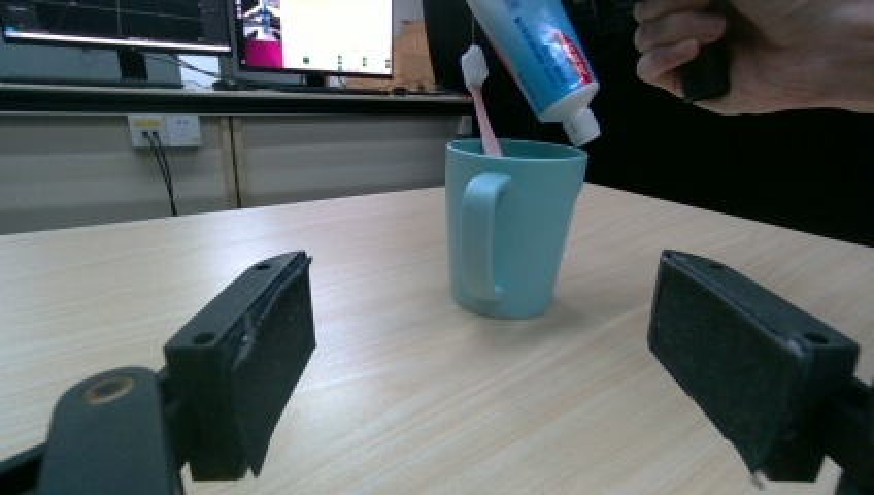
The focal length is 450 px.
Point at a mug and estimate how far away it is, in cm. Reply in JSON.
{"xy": [512, 190], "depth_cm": 24.1}
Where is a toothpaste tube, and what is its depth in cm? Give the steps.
Location: (526, 25)
Edges: (516, 78), (578, 41)
Size in the image = sqrt((578 - 516)**2 + (78 - 41)**2) = 72 px
Real size ~ 3.8 cm
Depth = focal length * real size / size in the image = 450 * 3.8 / 72 = 23.8 cm
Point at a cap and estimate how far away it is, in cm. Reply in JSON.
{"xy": [580, 126], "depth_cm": 25.1}
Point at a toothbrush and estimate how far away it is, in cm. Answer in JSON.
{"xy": [475, 67], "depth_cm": 31.2}
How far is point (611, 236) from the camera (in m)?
0.449
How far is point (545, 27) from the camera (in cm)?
24.1
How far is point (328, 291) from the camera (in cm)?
30.6
